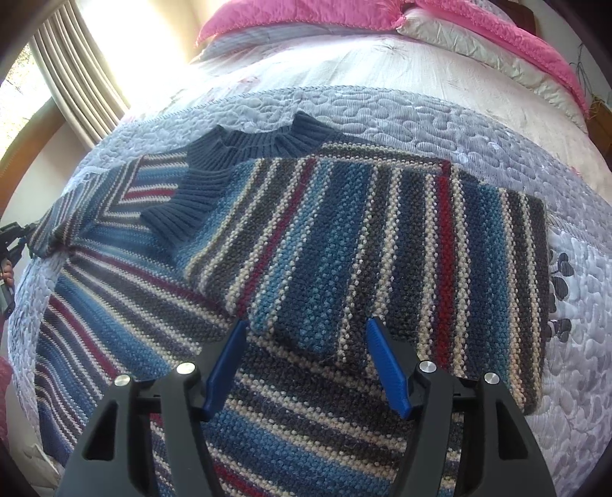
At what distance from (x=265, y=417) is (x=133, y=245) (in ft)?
0.735

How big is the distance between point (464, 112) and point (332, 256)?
25.4 cm

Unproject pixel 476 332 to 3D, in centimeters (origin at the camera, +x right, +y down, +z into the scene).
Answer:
(10.0, 4.2, 10.6)

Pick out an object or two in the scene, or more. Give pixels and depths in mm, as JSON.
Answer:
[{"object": "striped knit sweater", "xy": [344, 245], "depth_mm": 147}]

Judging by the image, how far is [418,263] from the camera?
0.131 meters

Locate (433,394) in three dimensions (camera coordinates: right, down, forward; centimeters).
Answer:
(4.1, 4.3, 5.9)

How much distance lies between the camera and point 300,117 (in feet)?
0.700

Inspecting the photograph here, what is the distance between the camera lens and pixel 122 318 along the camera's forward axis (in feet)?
0.531

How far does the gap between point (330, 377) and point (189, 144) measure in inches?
12.78

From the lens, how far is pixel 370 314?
12.6cm

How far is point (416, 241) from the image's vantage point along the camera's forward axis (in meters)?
0.137

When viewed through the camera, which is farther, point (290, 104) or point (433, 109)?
point (290, 104)

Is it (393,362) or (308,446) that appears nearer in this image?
(393,362)

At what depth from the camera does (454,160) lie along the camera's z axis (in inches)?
7.05

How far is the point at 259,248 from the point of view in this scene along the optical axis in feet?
0.525

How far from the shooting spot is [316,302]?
132 millimetres

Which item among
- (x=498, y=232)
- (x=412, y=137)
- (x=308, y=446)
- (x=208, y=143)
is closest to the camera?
(x=308, y=446)

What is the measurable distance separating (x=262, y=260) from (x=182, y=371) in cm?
9.5
